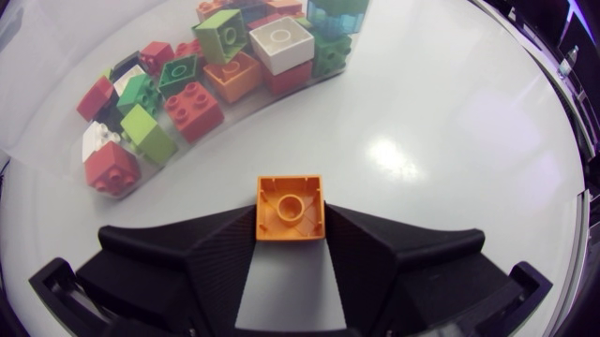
Is it the surface at (425, 125) or the surface at (123, 96) that's closer to the camera?
The surface at (123, 96) is in front.
Looking at this photo, is the surface at (373, 27) farther from the camera than the surface at (109, 176)? Yes or no?
Yes
How far away does the surface at (433, 22) sit from the point where this was shot?
Estimated at 24.0 centimetres.
How far is the surface at (123, 96) away from the surface at (471, 154)?
It's about 23.4 centimetres.
